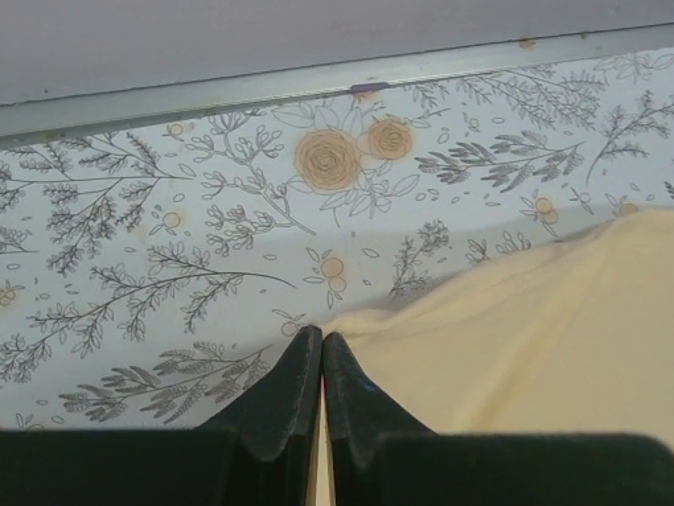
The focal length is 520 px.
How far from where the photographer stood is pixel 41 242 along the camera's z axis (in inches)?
10.93

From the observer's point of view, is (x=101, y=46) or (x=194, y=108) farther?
(x=194, y=108)

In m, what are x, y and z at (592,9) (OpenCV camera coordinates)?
(0.170, -0.161, 0.352)

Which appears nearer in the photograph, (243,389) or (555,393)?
(243,389)

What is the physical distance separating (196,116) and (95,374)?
15.9 centimetres

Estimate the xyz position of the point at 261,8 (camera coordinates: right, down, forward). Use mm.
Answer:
(-41, -131, 283)

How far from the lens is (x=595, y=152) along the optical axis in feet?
1.11

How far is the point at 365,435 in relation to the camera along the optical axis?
2.94 inches

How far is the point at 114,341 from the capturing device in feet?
0.89

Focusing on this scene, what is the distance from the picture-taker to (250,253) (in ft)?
0.96

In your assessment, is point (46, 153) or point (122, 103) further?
point (122, 103)

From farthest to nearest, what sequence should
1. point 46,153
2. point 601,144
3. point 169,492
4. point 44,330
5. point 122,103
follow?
point 601,144, point 122,103, point 46,153, point 44,330, point 169,492

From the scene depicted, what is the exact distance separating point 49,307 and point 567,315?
29.4 centimetres

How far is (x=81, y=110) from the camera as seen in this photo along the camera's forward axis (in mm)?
307

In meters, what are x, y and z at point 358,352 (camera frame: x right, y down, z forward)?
(0.012, 0.055, 0.286)

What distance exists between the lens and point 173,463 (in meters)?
0.03

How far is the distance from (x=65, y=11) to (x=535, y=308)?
0.30 metres

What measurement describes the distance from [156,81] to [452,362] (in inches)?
9.53

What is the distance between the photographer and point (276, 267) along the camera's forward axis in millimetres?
292

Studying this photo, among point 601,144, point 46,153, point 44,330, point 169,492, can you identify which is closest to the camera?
point 169,492

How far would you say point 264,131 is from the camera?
1.019 ft

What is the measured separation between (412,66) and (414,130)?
0.05 meters

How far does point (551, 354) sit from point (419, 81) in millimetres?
187
